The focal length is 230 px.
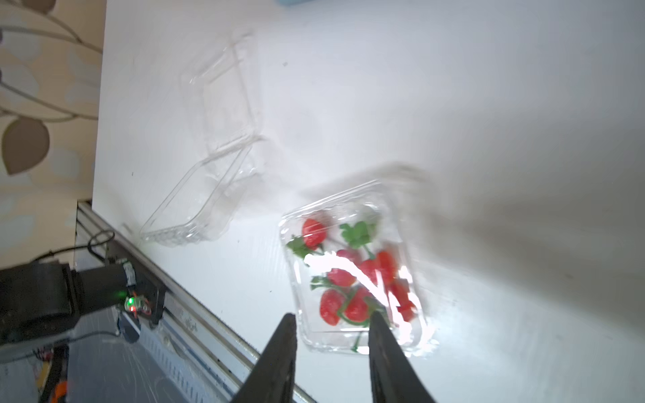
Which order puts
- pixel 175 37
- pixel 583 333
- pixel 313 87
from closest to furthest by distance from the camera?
1. pixel 583 333
2. pixel 313 87
3. pixel 175 37

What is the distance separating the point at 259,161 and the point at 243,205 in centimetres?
5.0

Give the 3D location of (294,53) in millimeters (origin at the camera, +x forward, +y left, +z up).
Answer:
(216, 28, 130)

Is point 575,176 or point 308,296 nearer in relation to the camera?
point 575,176

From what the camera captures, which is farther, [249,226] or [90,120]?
[90,120]

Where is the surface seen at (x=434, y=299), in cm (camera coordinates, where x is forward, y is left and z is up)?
(16.0, -7.9, -6.6)

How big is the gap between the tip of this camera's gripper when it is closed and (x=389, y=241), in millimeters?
96

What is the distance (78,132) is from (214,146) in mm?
496

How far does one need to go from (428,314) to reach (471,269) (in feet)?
0.14

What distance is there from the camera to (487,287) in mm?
145

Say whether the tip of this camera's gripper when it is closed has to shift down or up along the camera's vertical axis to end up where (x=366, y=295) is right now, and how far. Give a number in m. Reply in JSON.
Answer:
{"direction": "down", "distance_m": 0.022}

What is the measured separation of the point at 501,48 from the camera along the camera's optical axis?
141 mm

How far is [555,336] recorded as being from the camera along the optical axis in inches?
5.12

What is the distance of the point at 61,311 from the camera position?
0.30 meters

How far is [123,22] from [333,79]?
453 millimetres

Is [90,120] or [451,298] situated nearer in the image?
[451,298]

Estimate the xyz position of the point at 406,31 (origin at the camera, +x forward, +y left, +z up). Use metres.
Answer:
(0.168, -0.062, 0.116)

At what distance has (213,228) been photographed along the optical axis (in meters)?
0.28

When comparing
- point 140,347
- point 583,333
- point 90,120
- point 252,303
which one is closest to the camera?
point 583,333

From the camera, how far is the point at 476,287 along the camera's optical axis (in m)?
0.15

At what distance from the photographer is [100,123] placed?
0.45 meters

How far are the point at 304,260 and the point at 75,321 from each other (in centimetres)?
36.0

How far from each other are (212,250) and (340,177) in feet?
0.63

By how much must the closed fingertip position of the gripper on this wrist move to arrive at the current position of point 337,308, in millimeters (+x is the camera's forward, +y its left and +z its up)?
(101, -12, -38)

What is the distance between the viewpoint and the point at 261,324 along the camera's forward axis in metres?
0.24

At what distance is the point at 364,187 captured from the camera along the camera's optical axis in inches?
7.25

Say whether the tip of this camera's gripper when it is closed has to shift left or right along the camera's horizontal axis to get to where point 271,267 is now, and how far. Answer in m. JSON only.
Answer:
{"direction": "left", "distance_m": 0.054}
